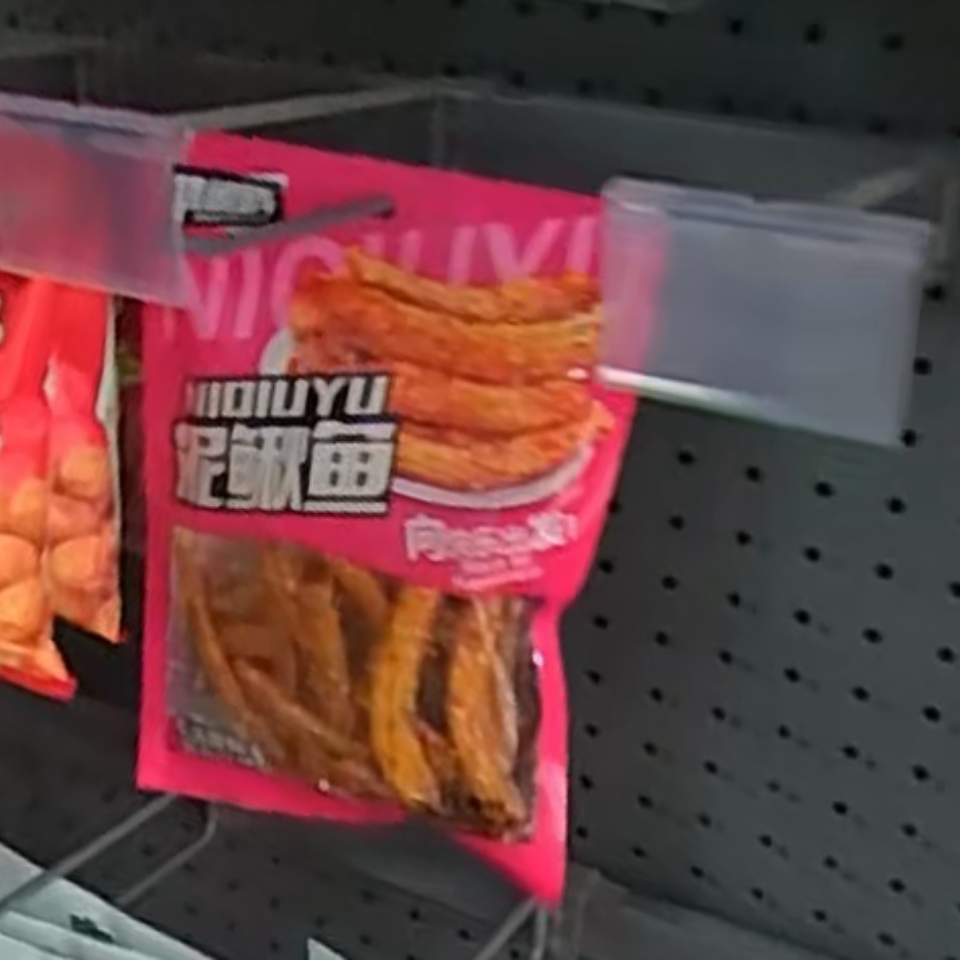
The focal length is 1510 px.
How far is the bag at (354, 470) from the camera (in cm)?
53.9
